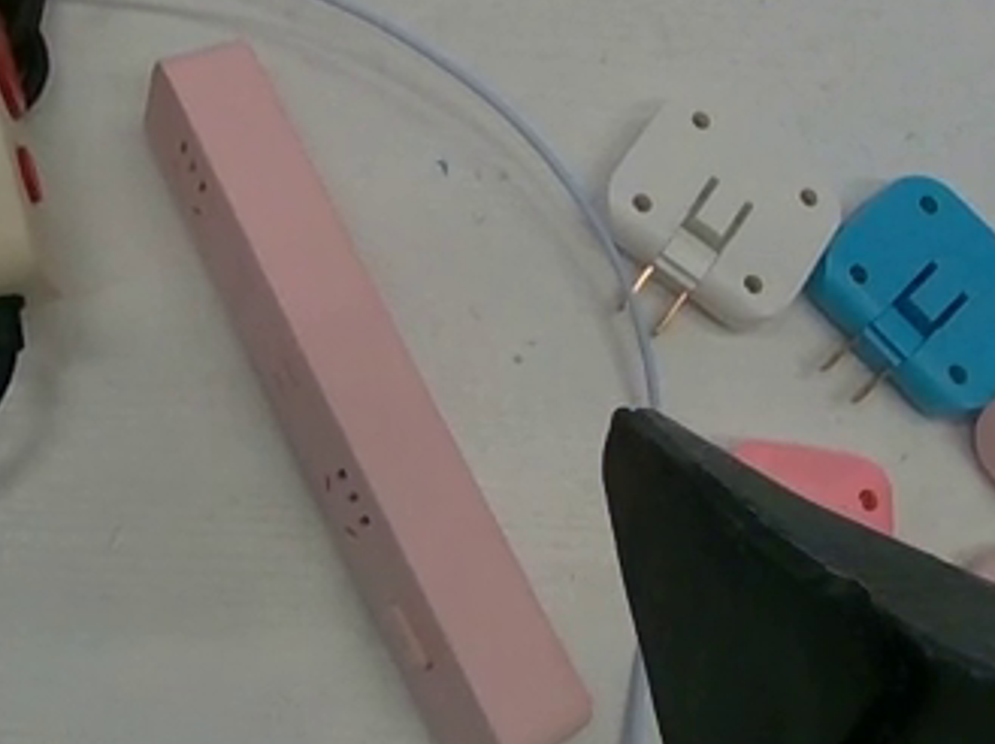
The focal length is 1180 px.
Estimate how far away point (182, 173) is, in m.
0.331
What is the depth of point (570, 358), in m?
0.346
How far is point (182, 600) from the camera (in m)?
0.311
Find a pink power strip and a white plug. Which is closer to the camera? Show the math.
Pink power strip: at (485, 666), depth ≈ 27.3 cm
White plug: at (721, 213), depth ≈ 35.1 cm
Compare the depths: 27.3 < 35.1
Answer: pink power strip
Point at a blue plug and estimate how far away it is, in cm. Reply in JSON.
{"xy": [945, 310], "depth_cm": 35.2}
